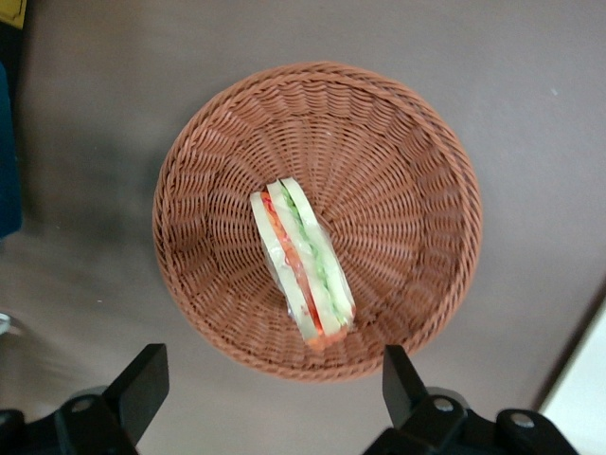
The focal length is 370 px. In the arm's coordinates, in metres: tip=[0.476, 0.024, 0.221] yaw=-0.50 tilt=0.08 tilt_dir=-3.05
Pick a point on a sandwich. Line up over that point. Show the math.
Sandwich: pixel (303, 270)
Spot straight below the gripper: (301, 261)
Offset right in the picture ≈ 0.002 m
Offset up in the picture ≈ -0.006 m
Picture right, in the arm's axes = (cos(yaw), sin(yaw)) = (cos(-0.50), sin(-0.50)) = (0.878, -0.479)
Picture up, in the arm's axes = (-sin(yaw), cos(yaw)) = (0.479, 0.878)
Move = offset right × picture right + offset up × picture up = 0.002 × (0.878, -0.479) + (-0.006) × (0.479, 0.878) = (-0.001, -0.006) m
New position = tip + move = (0.476, 0.024) + (-0.001, -0.006) = (0.475, 0.018) m
Distance to move = √((-0.001)² + (-0.006)²) = 0.006 m
Lined up before the move (within 0.02 m)? 0.006 < 0.02, so yes
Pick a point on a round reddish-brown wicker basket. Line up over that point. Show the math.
Round reddish-brown wicker basket: pixel (398, 160)
Spot straight below the gripper: (301, 261)
Offset right in the picture ≈ 0.087 m
Offset up in the picture ≈ 0.078 m
Picture right, in the arm's axes = (cos(yaw), sin(yaw)) = (cos(-0.50), sin(-0.50)) = (0.878, -0.479)
Picture up, in the arm's axes = (-sin(yaw), cos(yaw)) = (0.479, 0.878)
Move = offset right × picture right + offset up × picture up = 0.087 × (0.878, -0.479) + 0.078 × (0.479, 0.878) = (0.114, 0.027) m
New position = tip + move = (0.476, 0.024) + (0.114, 0.027) = (0.590, 0.051) m
Distance to move = √(0.114² + 0.027²) = 0.117 m
Lined up before the move (within 0.02 m)? 0.117 ≥ 0.02, so no
